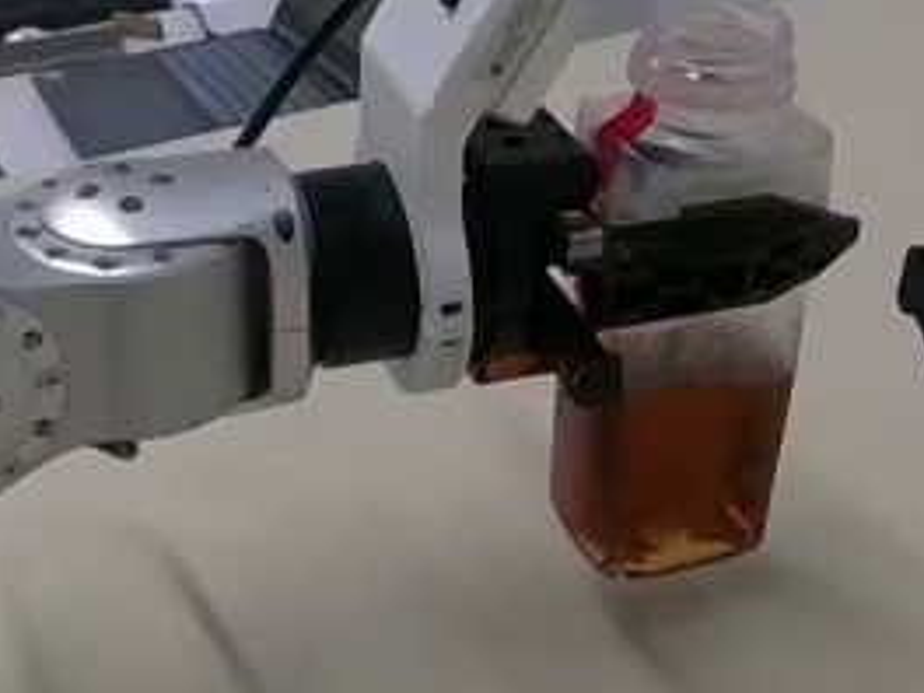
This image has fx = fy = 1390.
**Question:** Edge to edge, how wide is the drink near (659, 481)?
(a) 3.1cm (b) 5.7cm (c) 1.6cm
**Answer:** b

